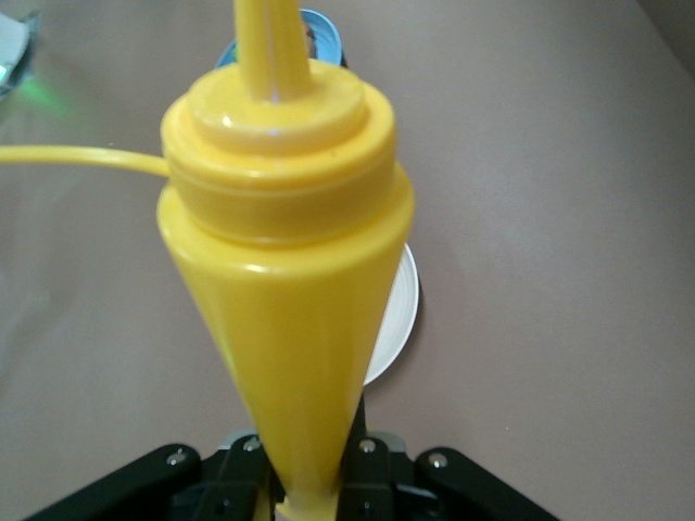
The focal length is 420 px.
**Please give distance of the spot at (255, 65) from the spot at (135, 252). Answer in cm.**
About 58.8 centimetres.

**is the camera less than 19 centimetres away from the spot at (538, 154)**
Nope

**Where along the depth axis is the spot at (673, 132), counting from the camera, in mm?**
The spot at (673, 132) sits about 365 millimetres away.

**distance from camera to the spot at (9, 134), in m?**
Maybe 0.773 metres.

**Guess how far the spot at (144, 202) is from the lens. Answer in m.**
Approximately 0.593 metres.

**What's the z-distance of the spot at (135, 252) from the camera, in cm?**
Depth: 57.6 centimetres.

